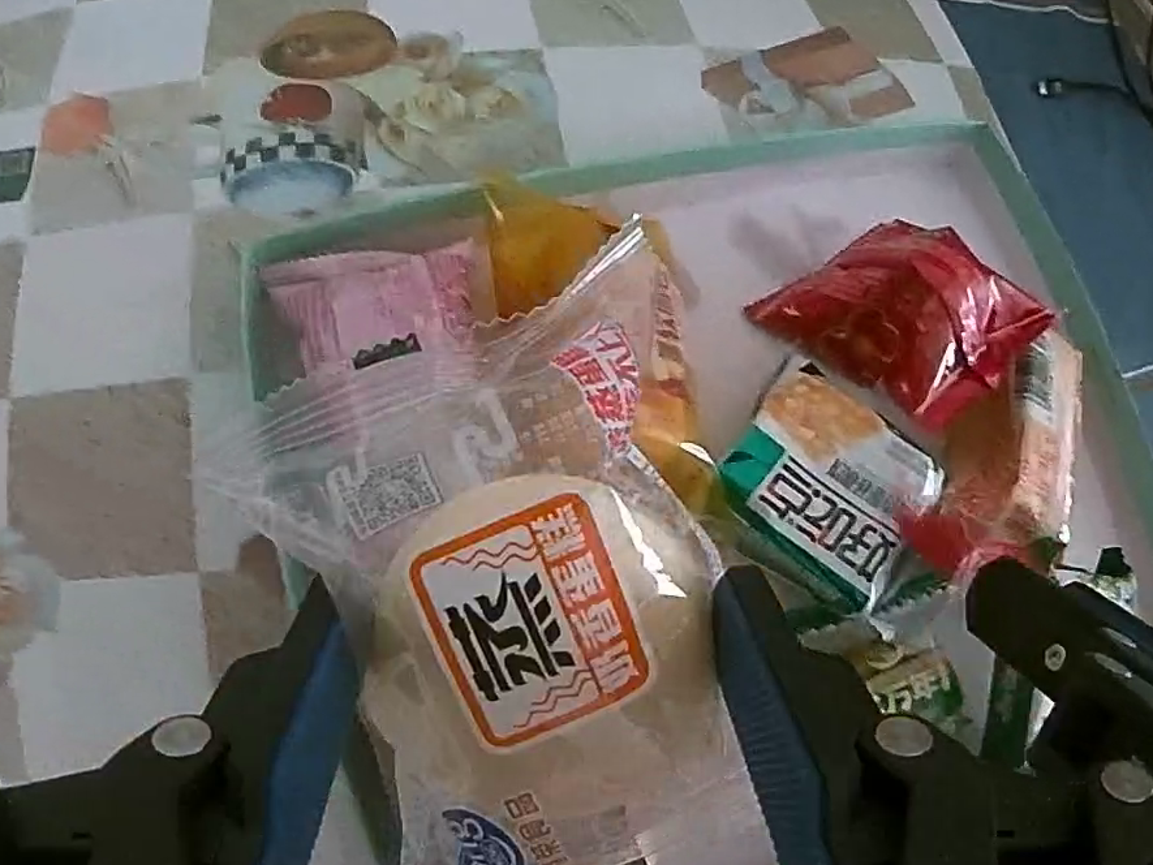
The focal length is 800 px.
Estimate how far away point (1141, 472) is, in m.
0.242
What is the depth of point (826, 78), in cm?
31.5
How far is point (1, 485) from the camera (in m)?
0.214
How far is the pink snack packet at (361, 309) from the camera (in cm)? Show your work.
True size ≈ 5.2 cm
Opposite edges: (283, 317), (472, 298)
Size in pixels = sqrt((472 - 283)^2 + (317 - 298)^2) = 190 px
Distance from the camera = focal length * true size / size in pixels = 800 * 5.2 / 190 = 21.9 cm
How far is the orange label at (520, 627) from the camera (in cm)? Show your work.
True size ≈ 2.6 cm
Opposite edges: (441, 660), (619, 587)
Size in pixels = sqrt((619 - 441)^2 + (660 - 587)^2) = 192 px
Distance from the camera = focal length * true size / size in pixels = 800 * 2.6 / 192 = 10.8 cm
